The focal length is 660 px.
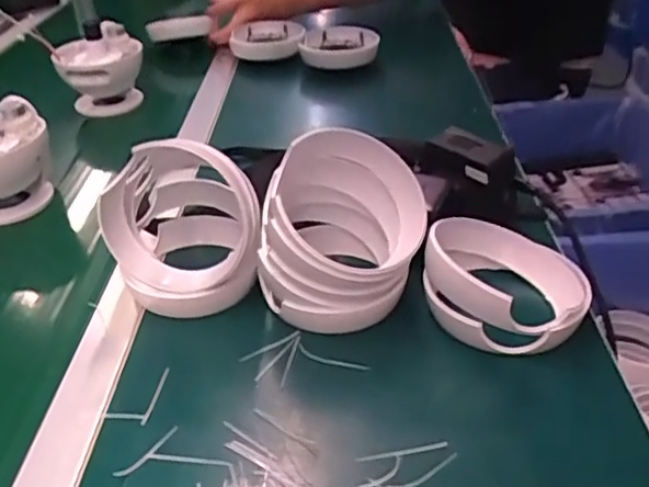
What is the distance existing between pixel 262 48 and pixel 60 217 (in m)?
0.450

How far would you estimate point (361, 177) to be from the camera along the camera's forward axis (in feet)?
1.743

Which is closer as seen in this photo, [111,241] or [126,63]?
[111,241]

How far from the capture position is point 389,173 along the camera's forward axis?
0.515 metres

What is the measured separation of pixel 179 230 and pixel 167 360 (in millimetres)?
150

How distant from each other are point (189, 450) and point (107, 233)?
18.4 cm

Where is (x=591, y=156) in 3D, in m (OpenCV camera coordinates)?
(0.561, -0.184, 1.426)

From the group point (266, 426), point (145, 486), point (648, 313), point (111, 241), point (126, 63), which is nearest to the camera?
point (145, 486)

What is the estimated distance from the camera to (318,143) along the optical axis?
518 millimetres

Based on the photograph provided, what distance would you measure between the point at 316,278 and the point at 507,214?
0.253 metres

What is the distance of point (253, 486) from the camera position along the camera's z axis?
383mm

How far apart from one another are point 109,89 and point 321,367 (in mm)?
573

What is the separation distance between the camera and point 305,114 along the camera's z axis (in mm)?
1047

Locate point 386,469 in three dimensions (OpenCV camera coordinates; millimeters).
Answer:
(37, 135, 395)

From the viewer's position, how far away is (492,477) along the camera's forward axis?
399 millimetres

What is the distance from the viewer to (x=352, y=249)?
58.1 cm

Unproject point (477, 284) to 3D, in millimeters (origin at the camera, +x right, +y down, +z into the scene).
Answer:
(102, 27, 447)

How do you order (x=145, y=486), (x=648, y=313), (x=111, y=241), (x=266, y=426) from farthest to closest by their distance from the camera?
(x=648, y=313) → (x=111, y=241) → (x=266, y=426) → (x=145, y=486)

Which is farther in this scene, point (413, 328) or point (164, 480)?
point (413, 328)

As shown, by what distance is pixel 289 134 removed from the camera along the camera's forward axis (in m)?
1.056

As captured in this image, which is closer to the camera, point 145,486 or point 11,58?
point 145,486

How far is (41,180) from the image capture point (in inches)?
27.78

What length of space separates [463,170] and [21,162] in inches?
16.96
